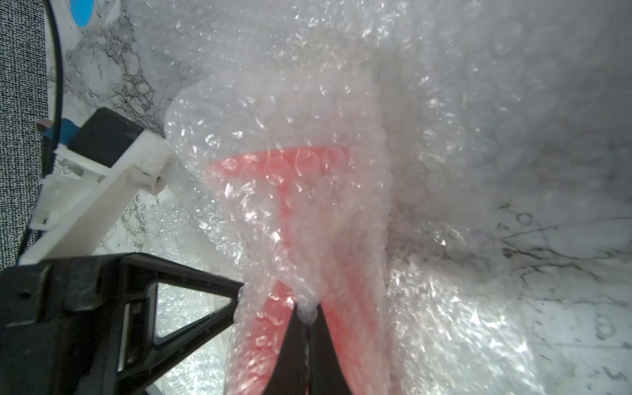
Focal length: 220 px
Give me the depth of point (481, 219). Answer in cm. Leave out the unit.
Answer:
11.3
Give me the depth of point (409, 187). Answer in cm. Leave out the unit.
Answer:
12.8
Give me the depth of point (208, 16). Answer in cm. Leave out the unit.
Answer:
19.5
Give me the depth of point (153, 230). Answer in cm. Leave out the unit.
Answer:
26.0
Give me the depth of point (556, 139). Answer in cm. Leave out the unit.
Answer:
9.8
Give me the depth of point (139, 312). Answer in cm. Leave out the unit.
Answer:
11.6
